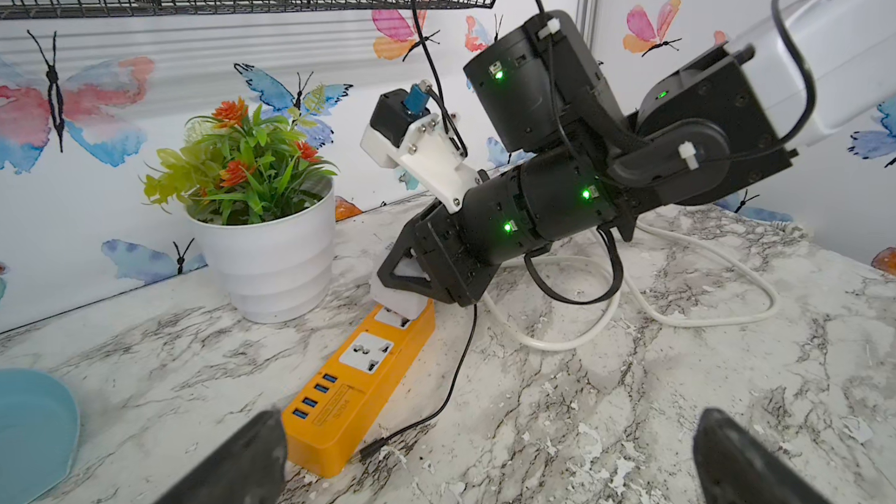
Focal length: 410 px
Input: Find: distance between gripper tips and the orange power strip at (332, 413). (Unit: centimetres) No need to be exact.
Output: Looks like 24 centimetres.
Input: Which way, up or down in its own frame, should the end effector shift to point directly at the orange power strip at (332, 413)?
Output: It's down in the gripper's frame.
